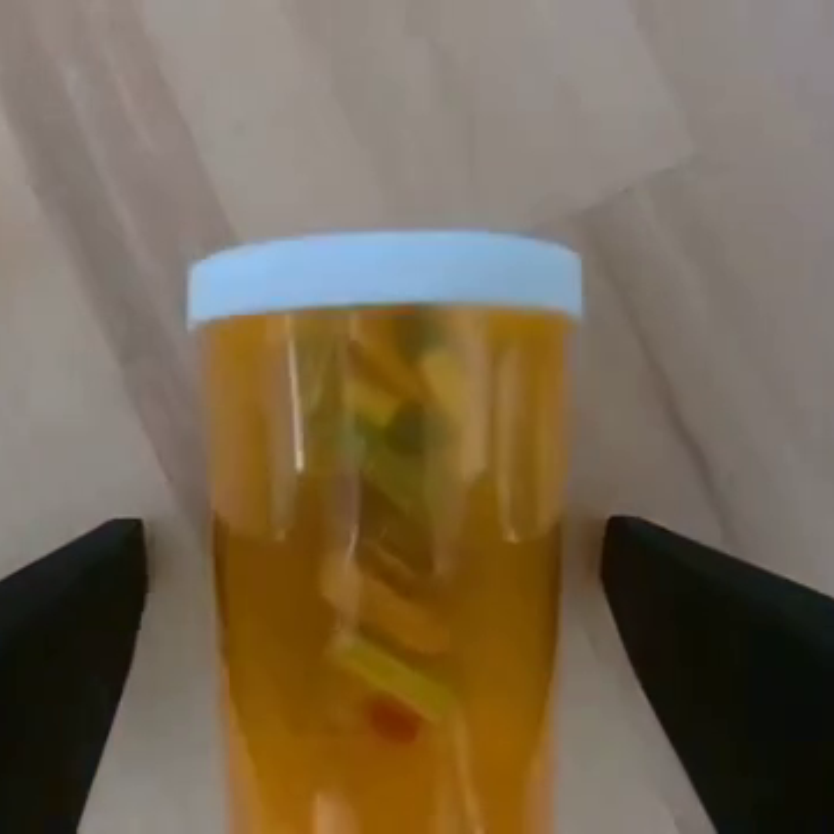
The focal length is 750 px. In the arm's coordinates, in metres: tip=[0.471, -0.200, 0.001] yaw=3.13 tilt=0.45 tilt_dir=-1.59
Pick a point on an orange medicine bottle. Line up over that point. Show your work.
Orange medicine bottle: at (383, 589)
Where the gripper would land: (378, 554)
Offset right in the image ≈ -0.002 m
Offset up in the image ≈ -0.002 m
Image right, in the arm's axes = (cos(yaw), sin(yaw)) = (cos(3.13), sin(3.13)) = (-1.000, 0.012)
Image up, in the arm's axes = (-sin(yaw), cos(yaw)) = (-0.012, -1.000)
Move = offset right × image right + offset up × image up = -0.002 × (-1.000, 0.012) + (-0.002) × (-0.012, -1.000) = (0.002, 0.002) m
New position = tip + move = (0.471, -0.200) + (0.002, 0.002) = (0.473, -0.198) m
Distance to move = √(0.002² + 0.002²) = 0.003 m
Lined up before the move (within 0.02 m)? 0.003 < 0.02, so yes
